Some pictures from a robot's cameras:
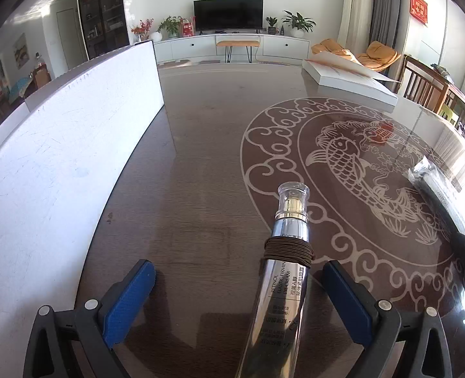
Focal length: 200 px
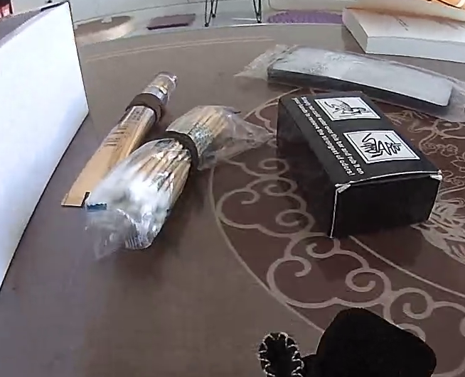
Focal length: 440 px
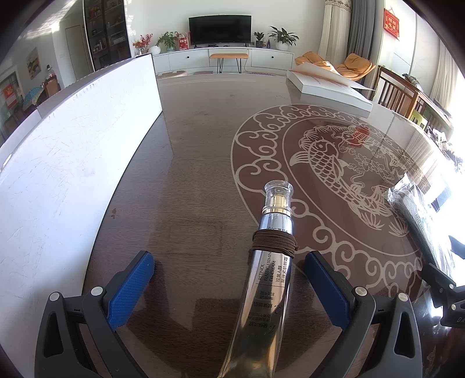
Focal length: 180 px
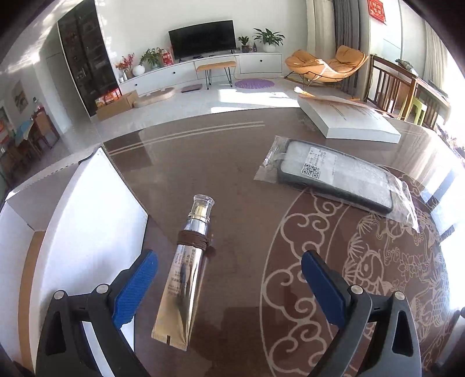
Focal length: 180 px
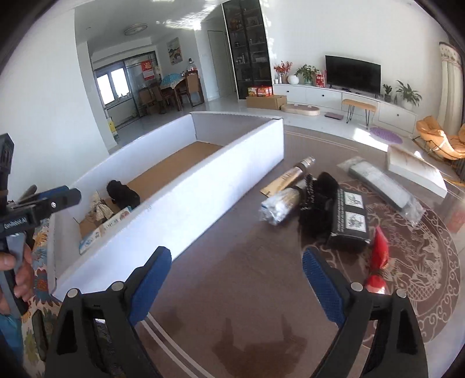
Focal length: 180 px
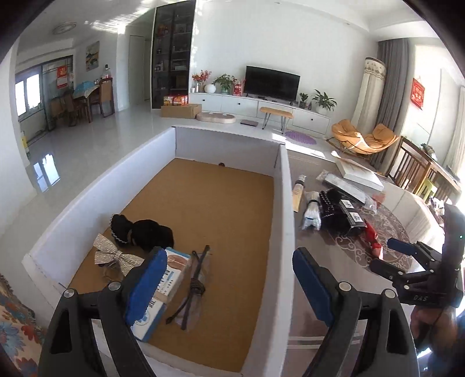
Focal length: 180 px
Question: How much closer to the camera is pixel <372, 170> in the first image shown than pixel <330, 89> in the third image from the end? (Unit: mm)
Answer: 1544

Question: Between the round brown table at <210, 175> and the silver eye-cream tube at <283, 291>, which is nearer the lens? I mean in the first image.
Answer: silver eye-cream tube

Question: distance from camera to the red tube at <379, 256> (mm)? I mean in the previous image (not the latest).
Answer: 168

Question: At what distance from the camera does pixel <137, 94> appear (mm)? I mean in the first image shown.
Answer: 180

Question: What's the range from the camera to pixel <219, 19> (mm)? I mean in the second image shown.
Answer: 2528

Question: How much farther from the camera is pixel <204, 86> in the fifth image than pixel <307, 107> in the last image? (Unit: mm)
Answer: 1297

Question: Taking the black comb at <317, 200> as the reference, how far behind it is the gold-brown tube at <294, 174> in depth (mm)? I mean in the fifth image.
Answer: 90

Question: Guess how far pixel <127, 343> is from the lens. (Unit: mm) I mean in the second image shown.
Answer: 172

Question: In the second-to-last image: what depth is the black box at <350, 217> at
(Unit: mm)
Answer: 199

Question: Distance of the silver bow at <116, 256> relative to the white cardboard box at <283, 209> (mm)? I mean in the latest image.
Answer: 241

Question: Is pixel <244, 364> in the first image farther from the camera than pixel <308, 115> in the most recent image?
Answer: no

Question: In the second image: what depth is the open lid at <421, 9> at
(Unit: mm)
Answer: 449

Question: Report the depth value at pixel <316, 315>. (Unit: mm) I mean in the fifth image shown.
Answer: 149

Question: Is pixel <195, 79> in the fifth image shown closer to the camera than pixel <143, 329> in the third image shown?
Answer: no

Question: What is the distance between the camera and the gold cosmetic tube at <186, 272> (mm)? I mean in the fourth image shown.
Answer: 134

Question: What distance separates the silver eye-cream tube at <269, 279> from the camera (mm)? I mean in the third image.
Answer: 86

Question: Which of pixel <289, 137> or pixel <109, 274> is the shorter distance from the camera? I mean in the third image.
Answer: pixel <109, 274>

